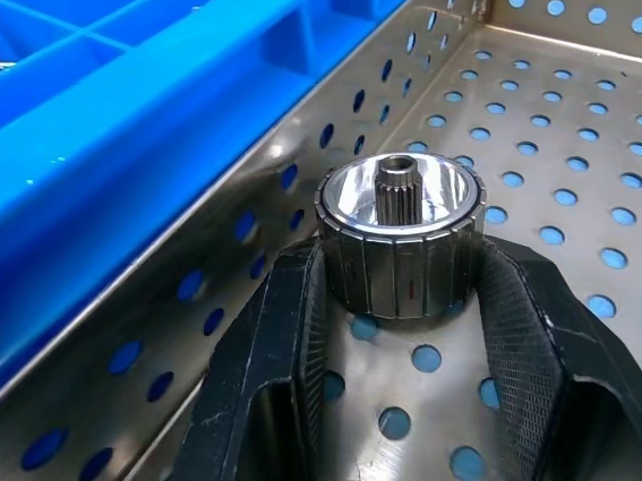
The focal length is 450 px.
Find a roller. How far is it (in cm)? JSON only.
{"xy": [397, 234], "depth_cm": 8.4}
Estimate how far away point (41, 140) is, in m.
0.063
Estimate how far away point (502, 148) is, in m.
0.140
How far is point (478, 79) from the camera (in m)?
0.165
